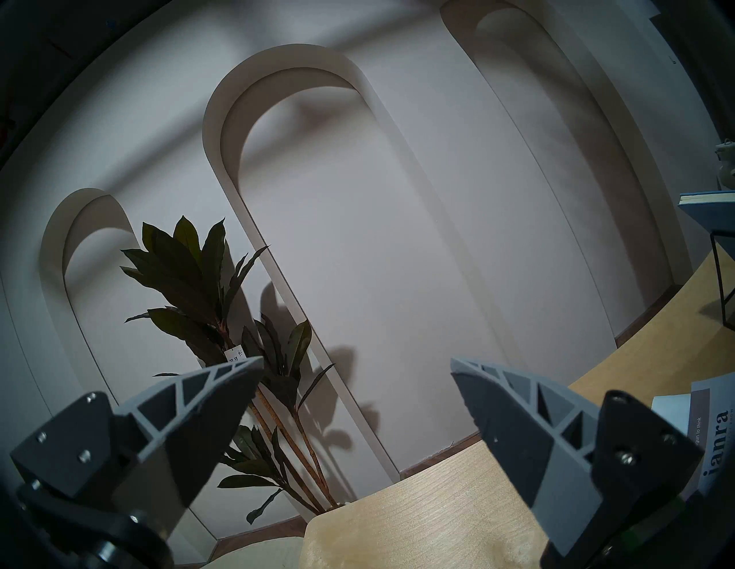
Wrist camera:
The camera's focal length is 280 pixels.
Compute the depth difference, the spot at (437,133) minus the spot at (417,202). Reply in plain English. My estimate is -19 cm.
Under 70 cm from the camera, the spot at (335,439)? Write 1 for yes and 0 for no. 0
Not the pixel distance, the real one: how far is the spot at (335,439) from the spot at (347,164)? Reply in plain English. Best guess: 131 cm.
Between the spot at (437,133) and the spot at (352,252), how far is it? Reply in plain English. Roughly 66 cm in a straight line.
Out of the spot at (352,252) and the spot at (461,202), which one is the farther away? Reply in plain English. The spot at (352,252) is deeper.
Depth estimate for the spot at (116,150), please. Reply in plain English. Roughly 117 cm.
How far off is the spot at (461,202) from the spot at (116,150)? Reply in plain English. Roughly 170 cm in a straight line.
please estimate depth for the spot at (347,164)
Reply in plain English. 136 cm or so.
